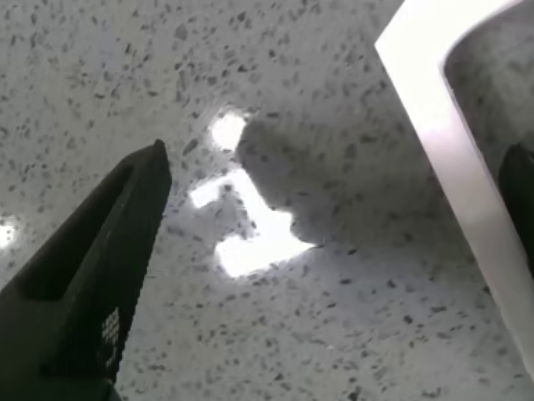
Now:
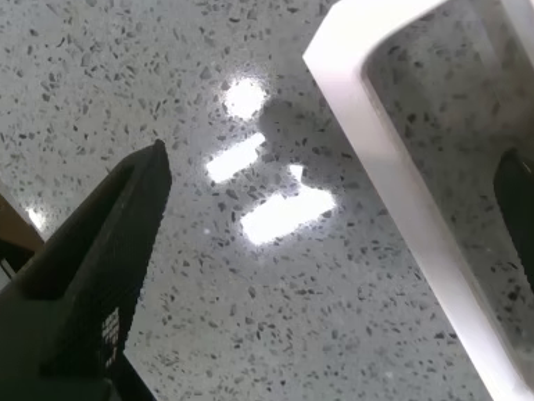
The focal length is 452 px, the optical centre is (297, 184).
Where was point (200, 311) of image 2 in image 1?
hidden
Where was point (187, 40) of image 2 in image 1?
[56, 110]
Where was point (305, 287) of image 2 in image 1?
[158, 363]
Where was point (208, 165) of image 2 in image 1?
hidden
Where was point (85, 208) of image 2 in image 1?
on the gripper
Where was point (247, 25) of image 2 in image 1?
[111, 103]
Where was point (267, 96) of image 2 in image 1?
hidden
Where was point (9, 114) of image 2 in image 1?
out of view
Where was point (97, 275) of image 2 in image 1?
on the gripper
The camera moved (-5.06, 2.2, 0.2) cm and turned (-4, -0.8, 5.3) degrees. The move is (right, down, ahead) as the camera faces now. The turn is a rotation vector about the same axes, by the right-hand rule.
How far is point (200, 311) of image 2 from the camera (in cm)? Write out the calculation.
Same point in image 1: hidden, so can't triangulate
Depth ≈ 19.9 cm
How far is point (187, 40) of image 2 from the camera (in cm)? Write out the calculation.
Same point in image 1: (56, 110)
Lens distortion: small
Without the rotation = (56, 110) rotated by (4, 0.8, -5.3) degrees = (54, 100)
Parallax in x = 54 - 187 = -133 px
Pixels from centre = 54 - 297 = -243 px
Depth = (focal length · move right - pixels from centre · move ahead) / parallax = (452 · (-5.06) - (-243) · 0.2) / (-133) = (-2287.12 - (-48.6)) / (-133) = -2238.52 / (-133) = 16.8 cm
